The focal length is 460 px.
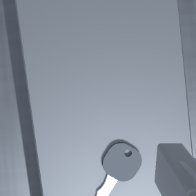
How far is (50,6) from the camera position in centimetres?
24.4

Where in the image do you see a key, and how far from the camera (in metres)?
[115,172], 0.255 metres

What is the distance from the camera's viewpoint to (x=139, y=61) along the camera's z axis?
0.828ft

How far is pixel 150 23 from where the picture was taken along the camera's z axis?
251mm

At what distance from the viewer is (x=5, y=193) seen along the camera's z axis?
31.9cm

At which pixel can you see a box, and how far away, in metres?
(104, 98), 0.253 metres

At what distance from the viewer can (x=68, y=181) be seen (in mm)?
256

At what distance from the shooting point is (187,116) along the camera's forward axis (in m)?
0.259

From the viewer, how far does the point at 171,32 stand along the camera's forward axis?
0.252 metres
